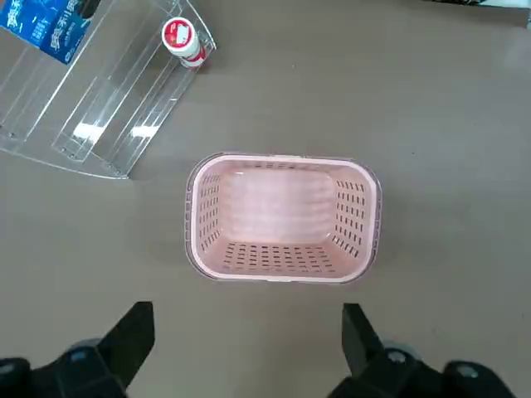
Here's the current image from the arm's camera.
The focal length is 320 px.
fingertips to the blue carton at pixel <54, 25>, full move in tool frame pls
Left by 9.8 in, up by 9.2 in, forward by 9.9 in

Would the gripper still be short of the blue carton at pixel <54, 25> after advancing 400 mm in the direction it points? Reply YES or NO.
NO

